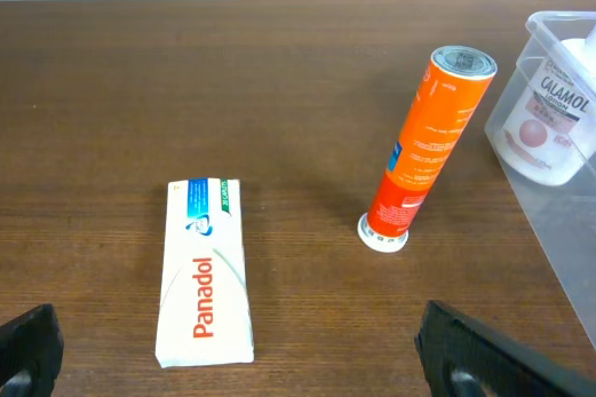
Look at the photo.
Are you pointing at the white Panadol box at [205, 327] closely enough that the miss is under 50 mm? Nope
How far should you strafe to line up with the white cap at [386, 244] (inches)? 3.9 in right
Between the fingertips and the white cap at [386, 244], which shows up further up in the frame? The white cap at [386, 244]
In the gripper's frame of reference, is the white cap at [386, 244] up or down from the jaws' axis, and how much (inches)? 2.9 in down
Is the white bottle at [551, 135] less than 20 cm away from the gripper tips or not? Nope
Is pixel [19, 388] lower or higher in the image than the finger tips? Lower
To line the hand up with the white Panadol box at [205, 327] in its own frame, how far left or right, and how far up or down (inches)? 0.8 in left / 3.2 in down
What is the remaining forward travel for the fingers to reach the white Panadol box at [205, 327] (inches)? 3.0 in
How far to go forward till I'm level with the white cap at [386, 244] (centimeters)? 14.5 cm
